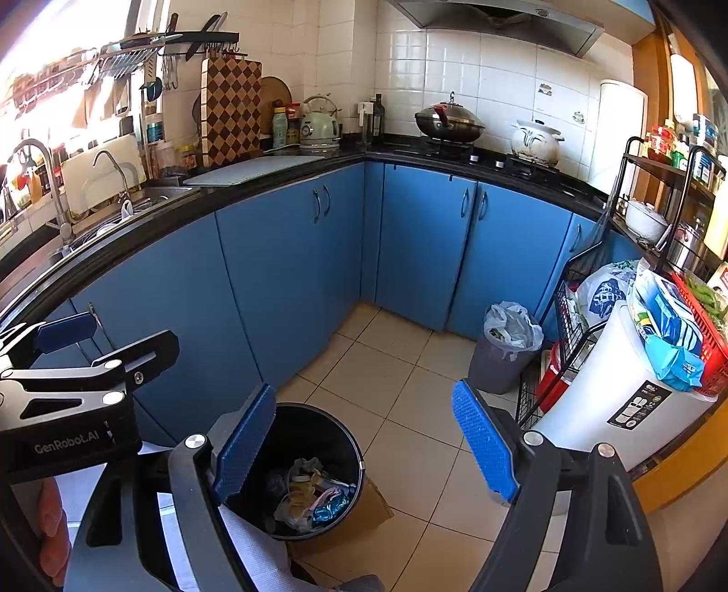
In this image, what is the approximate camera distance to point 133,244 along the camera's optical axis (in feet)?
1.25

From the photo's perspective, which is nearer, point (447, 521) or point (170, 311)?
point (170, 311)

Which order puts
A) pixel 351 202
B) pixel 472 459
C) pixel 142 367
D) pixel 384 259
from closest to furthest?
1. pixel 142 367
2. pixel 472 459
3. pixel 351 202
4. pixel 384 259

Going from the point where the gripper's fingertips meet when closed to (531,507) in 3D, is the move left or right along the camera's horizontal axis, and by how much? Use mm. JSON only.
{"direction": "right", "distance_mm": 41}

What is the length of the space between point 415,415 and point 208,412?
2.365 ft

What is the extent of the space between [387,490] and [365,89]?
1.82 metres

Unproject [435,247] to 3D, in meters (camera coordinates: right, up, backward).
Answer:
(0.288, 0.252, -1.093)

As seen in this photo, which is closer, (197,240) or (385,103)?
(197,240)

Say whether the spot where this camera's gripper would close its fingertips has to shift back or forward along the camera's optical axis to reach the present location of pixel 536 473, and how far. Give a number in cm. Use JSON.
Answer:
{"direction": "back", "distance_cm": 7.1}

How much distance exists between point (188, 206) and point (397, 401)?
94.3 cm

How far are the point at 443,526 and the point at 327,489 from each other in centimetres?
48.2

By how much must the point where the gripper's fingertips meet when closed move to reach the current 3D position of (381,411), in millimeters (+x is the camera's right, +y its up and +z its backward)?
(62, -347, -868)

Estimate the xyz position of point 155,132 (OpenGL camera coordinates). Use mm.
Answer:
(-742, 630, -633)

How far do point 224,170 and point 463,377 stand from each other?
1209 millimetres

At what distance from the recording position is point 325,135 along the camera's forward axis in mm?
1098

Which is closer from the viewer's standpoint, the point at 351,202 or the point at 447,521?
the point at 447,521

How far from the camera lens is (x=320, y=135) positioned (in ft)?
3.57

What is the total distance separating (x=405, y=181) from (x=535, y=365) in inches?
36.08

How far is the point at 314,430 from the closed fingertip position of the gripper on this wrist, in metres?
0.36

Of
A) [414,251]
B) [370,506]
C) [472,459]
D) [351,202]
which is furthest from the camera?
[414,251]

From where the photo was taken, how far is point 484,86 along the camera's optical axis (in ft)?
3.27

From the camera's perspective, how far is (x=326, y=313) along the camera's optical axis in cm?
113.5

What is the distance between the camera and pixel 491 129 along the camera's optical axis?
1128 mm

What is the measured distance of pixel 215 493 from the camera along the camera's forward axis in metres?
0.06

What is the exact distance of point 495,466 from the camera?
0.07 meters

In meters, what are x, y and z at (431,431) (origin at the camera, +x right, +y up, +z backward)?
(0.246, -0.445, -0.935)

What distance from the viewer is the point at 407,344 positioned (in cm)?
128.7
